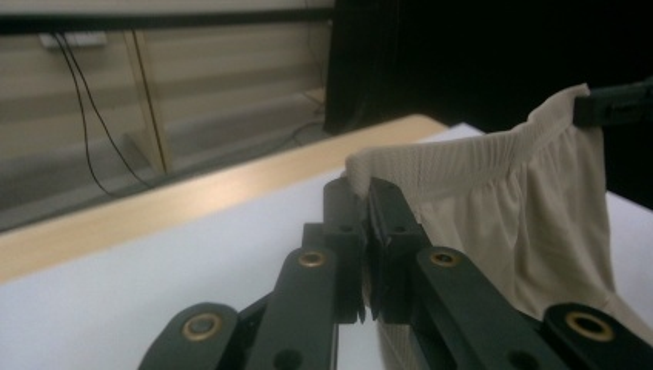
The surface at (219,56) — depth?
Answer: Looks like 1.45 m.
Would the surface at (165,285) be farther from the viewpoint than the surface at (20,165)?
Answer: No
What's the distance to the surface at (134,74) from the camera position?
Answer: The depth is 1.25 m.
between the surface at (413,248) and the surface at (108,193) which is further from camera
Answer: The more distant is the surface at (108,193).
What's the length of the vector from the surface at (20,165) to the surface at (248,117)?
Answer: Looks like 1.06 m.
Estimate the distance that separates the surface at (413,248) and the surface at (134,74).
Answer: Roughly 1.46 m in a straight line.
Looking at this photo, what's the depth of the surface at (248,117)?
Answer: The camera is 1.99 m from the surface at (248,117).
